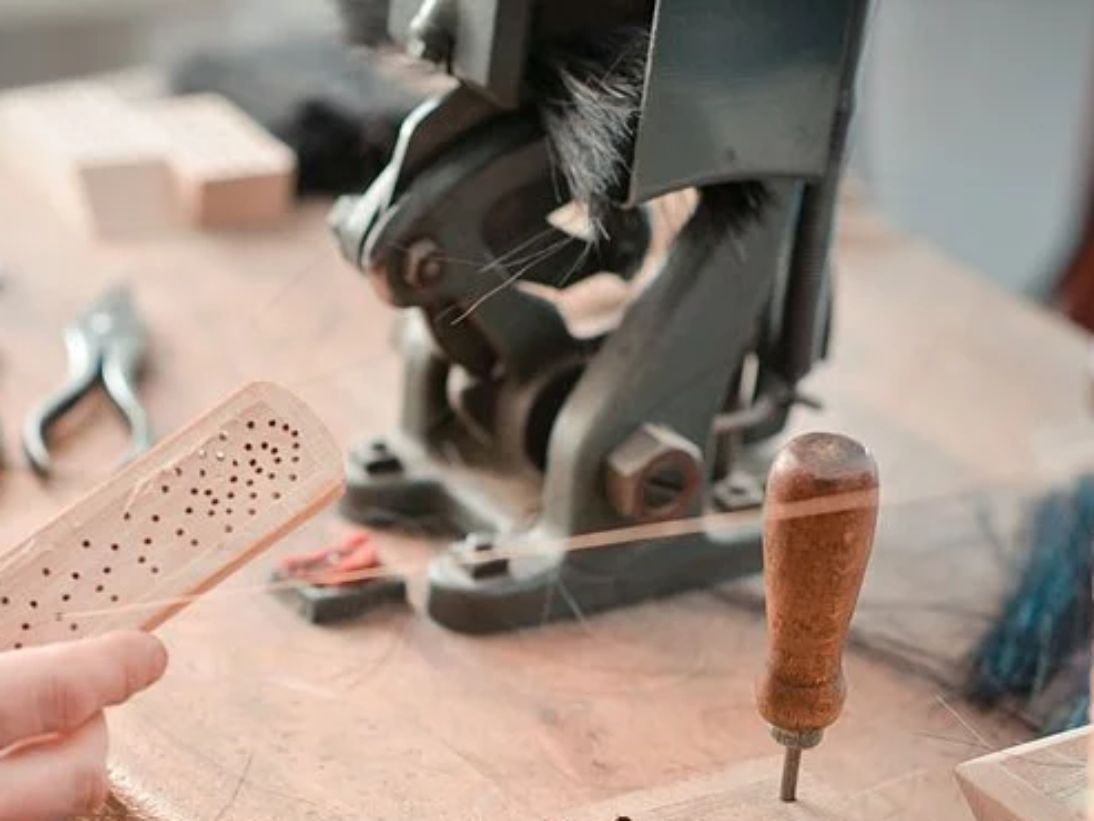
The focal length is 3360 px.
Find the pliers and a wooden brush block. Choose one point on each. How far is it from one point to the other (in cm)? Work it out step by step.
Pliers: pixel (92, 365), depth ≈ 154.4 cm
Wooden brush block: pixel (147, 533), depth ≈ 122.3 cm
Gap in the image plane ≈ 10.0 cm
Depth gap = 154.4 - 122.3 = 32.1 cm
Total distance = √(gap in the image plane² + depth gap²) = √(10.0² + 32.1²) = 33.6 cm
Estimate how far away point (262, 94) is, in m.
1.847
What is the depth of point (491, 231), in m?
1.372
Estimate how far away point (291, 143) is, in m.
1.794
